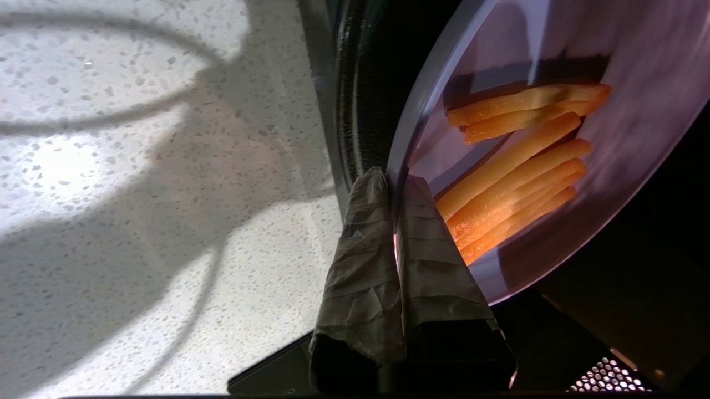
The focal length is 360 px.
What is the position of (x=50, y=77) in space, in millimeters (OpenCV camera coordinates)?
(-128, -54, 151)

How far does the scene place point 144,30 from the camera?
0.158 m

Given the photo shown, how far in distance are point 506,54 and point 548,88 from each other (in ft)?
0.100

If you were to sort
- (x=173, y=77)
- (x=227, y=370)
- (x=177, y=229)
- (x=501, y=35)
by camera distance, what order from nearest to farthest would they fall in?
(x=501, y=35), (x=173, y=77), (x=177, y=229), (x=227, y=370)

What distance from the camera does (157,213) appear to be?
0.206m

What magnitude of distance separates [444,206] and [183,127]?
140 mm

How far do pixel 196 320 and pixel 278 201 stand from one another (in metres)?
0.111

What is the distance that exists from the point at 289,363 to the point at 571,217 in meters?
0.273

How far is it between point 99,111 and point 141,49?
35mm

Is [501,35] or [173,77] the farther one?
[173,77]

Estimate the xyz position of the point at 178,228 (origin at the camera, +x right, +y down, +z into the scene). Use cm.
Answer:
(-10.7, 1.4, 21.8)

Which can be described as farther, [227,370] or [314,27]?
[227,370]

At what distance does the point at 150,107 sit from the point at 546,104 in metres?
0.188

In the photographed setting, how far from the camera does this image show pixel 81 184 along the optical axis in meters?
0.179

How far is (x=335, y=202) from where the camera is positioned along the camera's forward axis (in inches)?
10.76

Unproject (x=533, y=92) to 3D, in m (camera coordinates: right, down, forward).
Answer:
(0.080, -0.050, 0.160)

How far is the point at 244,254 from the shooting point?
25.6 cm

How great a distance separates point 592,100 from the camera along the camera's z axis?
0.173 meters

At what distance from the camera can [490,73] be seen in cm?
15.0

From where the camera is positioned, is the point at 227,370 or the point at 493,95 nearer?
the point at 493,95

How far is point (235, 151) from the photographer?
210 mm

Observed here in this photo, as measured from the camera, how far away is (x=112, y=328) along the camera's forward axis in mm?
232

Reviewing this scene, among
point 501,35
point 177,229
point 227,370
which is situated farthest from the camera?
point 227,370
